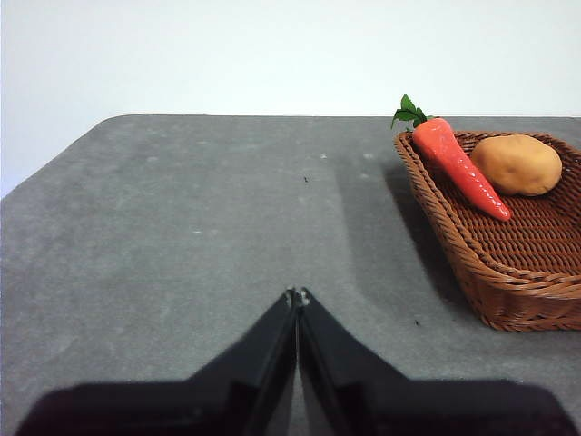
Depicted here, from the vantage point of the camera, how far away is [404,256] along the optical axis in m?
0.364

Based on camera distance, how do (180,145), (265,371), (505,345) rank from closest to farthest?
(265,371) → (505,345) → (180,145)

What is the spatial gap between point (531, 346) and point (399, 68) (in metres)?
0.546

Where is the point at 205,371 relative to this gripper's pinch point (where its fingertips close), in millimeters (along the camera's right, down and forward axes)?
(-18, 4, -49)

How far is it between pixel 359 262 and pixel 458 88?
1.674 ft

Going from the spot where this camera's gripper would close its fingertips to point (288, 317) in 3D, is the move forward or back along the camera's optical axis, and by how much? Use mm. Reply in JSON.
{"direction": "back", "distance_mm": 25}

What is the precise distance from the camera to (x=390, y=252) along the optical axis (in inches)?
14.52

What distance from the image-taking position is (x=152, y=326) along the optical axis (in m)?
0.286

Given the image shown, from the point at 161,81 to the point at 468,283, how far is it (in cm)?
60.4

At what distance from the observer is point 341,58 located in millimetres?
692

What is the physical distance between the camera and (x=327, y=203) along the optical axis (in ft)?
1.459

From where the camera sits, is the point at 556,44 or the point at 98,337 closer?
the point at 98,337

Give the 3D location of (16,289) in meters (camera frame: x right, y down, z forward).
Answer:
(-0.214, 0.054, 0.315)

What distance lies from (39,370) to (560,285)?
0.313 metres

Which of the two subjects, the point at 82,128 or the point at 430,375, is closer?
the point at 430,375

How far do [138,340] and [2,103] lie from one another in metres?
0.643

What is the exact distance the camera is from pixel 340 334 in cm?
9.8

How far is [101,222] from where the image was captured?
1.317 feet

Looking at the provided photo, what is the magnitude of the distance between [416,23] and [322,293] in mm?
541

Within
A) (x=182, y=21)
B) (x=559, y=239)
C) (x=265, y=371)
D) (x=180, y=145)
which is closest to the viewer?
(x=265, y=371)

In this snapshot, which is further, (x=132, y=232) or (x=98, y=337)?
(x=132, y=232)

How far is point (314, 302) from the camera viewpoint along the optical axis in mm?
120

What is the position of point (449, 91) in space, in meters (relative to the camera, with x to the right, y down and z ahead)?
(0.268, -0.224, 0.727)

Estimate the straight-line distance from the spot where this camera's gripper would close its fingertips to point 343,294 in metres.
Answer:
0.192

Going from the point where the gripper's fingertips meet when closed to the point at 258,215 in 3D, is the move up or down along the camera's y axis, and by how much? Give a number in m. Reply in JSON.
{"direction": "up", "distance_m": 0.030}

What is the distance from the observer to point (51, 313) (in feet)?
0.965

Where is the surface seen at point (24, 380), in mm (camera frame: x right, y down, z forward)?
(-163, 96, 246)
